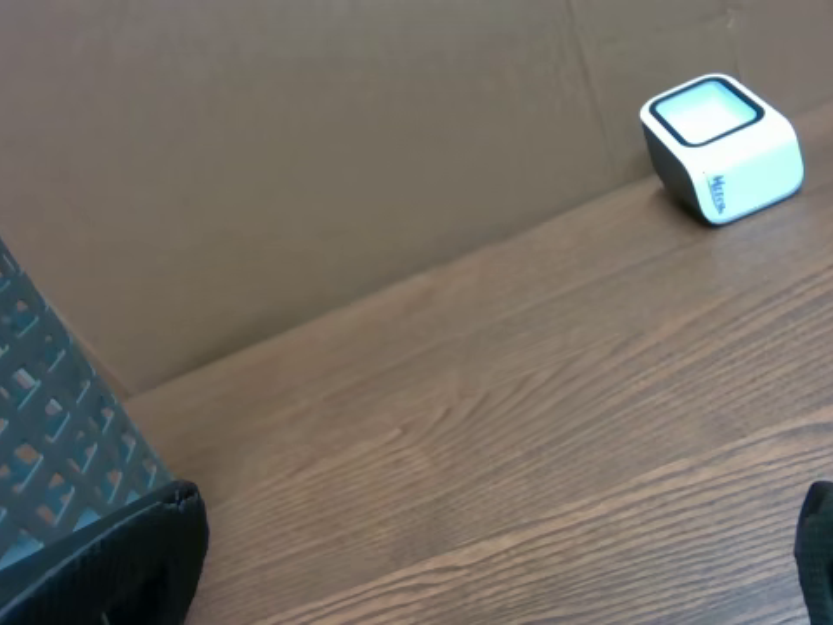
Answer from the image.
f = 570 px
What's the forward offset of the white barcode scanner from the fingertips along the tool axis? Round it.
Close to 0.40 m.
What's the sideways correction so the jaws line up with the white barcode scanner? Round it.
Close to 0.18 m right.
